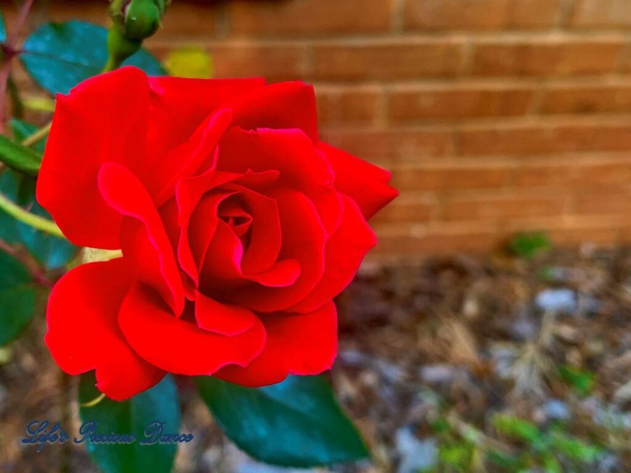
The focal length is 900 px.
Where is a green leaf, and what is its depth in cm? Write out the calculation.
Pixel: (284, 421)
Opposite edges: (201, 396), (364, 444)
Apparent span = √((364 − 201)² + (444 − 396)²) = 170 px
Actual span ≈ 5.4 cm
Depth = focal length × actual span ÷ apparent span = 900 × 5.4 ÷ 170 = 28.6 cm
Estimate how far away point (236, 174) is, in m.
0.207
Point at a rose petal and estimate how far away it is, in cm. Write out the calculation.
Pixel: (90, 146)
Opposite edges: (69, 239), (118, 70)
Apparent span = √((118 − 69)² + (239 − 70)²) = 176 px
Actual span ≈ 3.9 cm
Depth = focal length × actual span ÷ apparent span = 900 × 3.9 ÷ 176 = 19.9 cm
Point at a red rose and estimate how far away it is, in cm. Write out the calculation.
Pixel: (201, 229)
Opposite edges: (37, 186), (355, 269)
Apparent span = √((355 − 37)² + (269 − 186)²) = 329 px
Actual span ≈ 7.5 cm
Depth = focal length × actual span ÷ apparent span = 900 × 7.5 ÷ 329 = 20.5 cm
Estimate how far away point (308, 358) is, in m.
0.207
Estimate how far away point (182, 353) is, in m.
0.196
